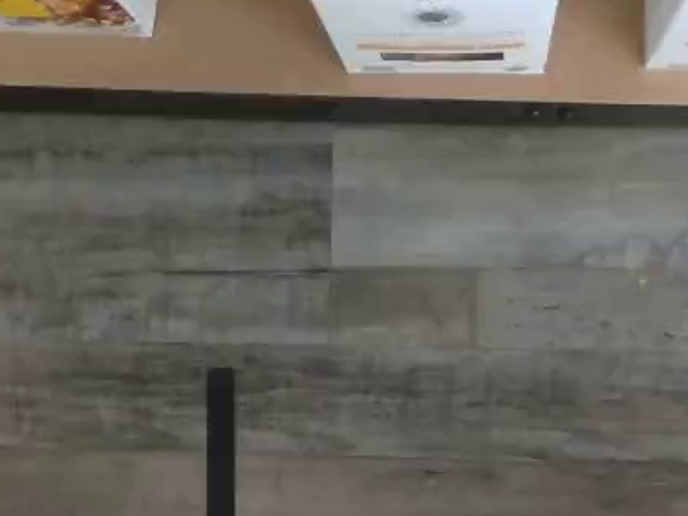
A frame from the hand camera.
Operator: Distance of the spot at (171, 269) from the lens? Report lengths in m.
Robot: about 0.748m
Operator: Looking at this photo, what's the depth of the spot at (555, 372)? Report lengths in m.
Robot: about 0.707m
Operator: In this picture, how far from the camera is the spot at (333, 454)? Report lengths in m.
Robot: about 0.722m
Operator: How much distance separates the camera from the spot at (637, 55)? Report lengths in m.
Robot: about 0.649m
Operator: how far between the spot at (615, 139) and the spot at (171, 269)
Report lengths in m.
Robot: about 0.308m
